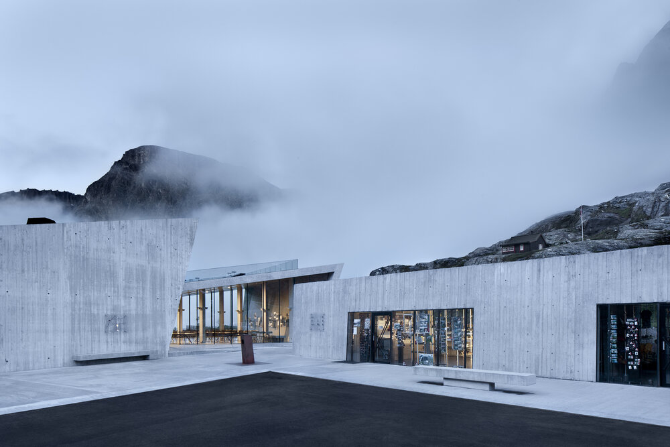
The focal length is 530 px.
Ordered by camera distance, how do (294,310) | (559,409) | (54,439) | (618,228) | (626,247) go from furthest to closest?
(618,228) → (626,247) → (294,310) → (559,409) → (54,439)

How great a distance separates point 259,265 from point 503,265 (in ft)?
61.0

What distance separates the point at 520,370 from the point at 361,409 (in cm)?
630

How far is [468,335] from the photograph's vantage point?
15.1 m

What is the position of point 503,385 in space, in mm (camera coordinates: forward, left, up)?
(12320, -3906, -3743)

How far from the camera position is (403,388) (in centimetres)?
1185

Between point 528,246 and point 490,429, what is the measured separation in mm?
59525

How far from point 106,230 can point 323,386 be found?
10338 mm

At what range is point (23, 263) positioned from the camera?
16.2m

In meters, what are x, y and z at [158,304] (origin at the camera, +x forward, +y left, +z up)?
(19.48, 6.47, -2.97)

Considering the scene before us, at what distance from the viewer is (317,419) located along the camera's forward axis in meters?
8.52

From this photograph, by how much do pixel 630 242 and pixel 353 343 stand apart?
142 ft

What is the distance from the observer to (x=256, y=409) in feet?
31.1

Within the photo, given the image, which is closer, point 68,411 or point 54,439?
point 54,439

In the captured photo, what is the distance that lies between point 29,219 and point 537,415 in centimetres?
1601

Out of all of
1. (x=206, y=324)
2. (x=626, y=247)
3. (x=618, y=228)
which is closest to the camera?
(x=206, y=324)

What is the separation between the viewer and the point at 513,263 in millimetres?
14125

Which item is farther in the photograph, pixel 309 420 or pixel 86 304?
pixel 86 304

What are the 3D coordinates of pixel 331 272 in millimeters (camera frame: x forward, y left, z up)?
(33406, 190, -3074)

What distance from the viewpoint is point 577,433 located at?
24.3 ft

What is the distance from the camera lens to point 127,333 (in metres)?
18.7

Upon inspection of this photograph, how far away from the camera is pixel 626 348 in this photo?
12.0 m

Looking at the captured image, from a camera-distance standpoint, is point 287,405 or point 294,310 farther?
point 294,310
